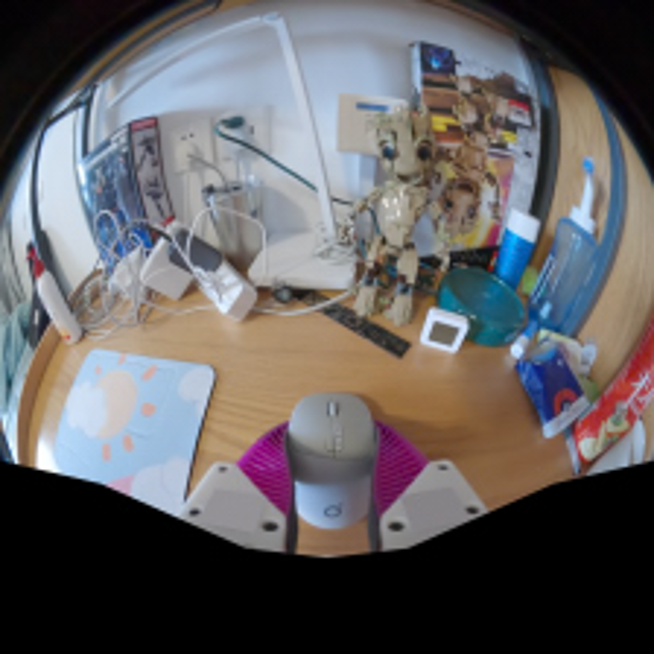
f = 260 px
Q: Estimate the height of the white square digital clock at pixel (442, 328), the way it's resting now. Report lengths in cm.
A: 4.5 cm
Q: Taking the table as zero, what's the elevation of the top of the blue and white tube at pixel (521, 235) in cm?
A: 12.7 cm
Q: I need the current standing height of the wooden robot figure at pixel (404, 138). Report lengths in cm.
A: 21.9 cm
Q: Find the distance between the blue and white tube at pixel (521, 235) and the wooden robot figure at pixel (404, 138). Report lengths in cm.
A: 19.1 cm
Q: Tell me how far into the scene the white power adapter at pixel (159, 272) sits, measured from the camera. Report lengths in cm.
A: 28.2 cm
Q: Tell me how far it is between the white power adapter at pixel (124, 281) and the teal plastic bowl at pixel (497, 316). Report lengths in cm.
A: 54.7 cm
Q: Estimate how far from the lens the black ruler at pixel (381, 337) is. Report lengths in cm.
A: 26.9 cm
